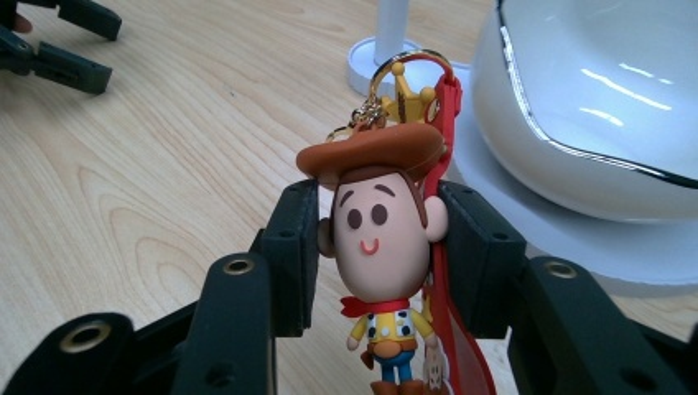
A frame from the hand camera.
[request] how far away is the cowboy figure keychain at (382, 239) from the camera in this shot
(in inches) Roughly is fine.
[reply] 3 inches
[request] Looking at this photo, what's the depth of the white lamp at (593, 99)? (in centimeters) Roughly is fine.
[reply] 20 centimeters
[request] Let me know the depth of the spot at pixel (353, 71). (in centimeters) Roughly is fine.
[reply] 25 centimeters
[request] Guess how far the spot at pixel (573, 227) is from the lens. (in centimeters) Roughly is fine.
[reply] 18 centimeters
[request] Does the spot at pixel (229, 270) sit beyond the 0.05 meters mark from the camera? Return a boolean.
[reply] true
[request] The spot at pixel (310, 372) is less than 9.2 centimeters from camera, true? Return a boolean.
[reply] false
